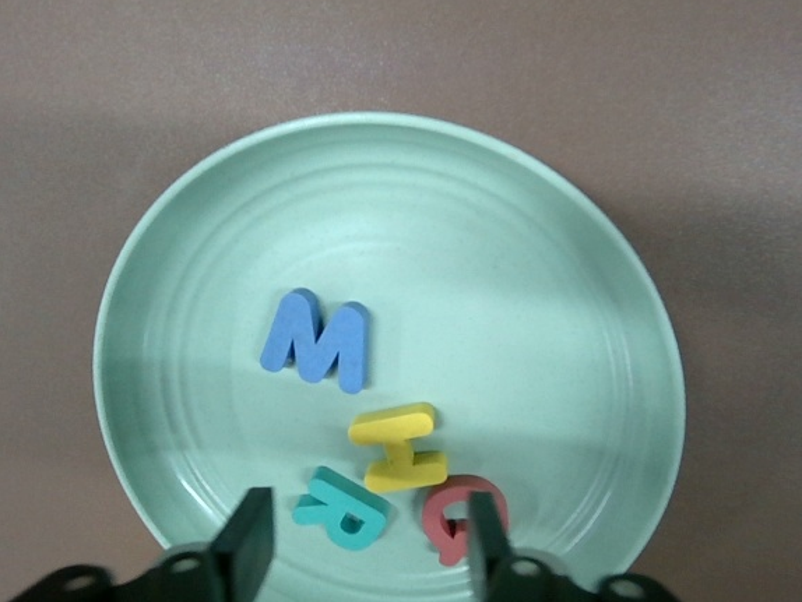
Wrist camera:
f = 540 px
How far is the blue letter at pixel (298, 340) displaced sideways from the gripper fingers? Measure in centimeters.
Answer:
left: 2.7
How far is the plate at pixel (519, 316) displaced sideways from the gripper fingers? Measure in centimeters.
Answer:
right: 5.0
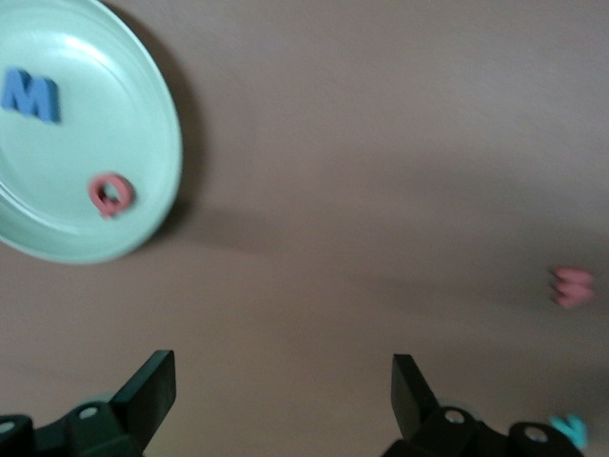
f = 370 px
How far is the blue letter at pixel (30, 95) displaced sideways from the gripper fingers? Measure in centimeters.
Answer:
left: 19.1
How far is the green plate at pixel (117, 126) displaced sideways from the gripper fingers? Measure in centimeters.
Answer:
left: 13.3
